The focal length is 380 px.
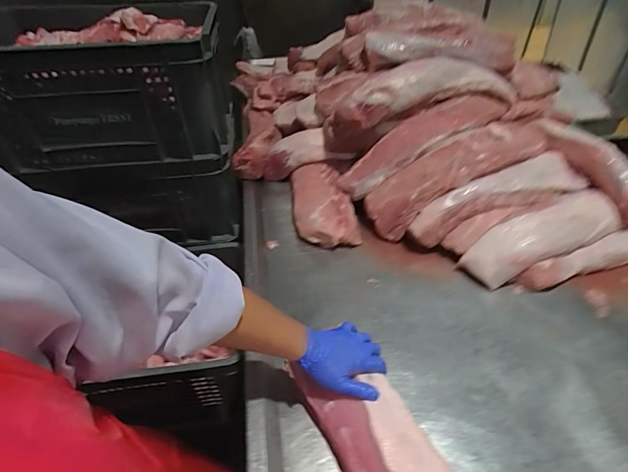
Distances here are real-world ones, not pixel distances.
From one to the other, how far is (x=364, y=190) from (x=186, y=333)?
1.991 feet

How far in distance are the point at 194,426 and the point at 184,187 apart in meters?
0.552

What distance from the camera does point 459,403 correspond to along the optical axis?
606mm

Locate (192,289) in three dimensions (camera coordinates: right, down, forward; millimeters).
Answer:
(-132, 59, 417)

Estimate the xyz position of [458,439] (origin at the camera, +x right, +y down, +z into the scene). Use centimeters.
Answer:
(21.5, 30.3, 56.4)

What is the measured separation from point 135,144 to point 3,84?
0.230 metres

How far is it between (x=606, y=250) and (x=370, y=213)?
1.715 ft

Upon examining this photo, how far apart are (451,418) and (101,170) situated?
33.39 inches

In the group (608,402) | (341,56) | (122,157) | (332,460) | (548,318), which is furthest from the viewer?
(341,56)

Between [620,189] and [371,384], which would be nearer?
[371,384]

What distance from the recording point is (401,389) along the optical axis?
0.621 m

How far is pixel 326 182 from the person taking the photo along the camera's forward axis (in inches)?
37.89

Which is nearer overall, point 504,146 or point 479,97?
point 504,146

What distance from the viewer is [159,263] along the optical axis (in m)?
0.391

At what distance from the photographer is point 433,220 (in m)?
0.831

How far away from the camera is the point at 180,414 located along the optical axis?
0.893 meters

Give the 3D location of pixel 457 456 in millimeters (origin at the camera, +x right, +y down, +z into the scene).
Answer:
(208, 317, 548)

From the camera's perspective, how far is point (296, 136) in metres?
1.039

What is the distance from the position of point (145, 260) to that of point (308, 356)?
0.274 m

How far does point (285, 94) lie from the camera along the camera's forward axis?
122.3 cm

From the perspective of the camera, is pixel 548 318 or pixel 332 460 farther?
pixel 548 318

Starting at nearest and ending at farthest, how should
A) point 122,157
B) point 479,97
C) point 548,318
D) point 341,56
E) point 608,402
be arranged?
1. point 608,402
2. point 548,318
3. point 122,157
4. point 479,97
5. point 341,56

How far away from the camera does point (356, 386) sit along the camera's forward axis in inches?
21.65
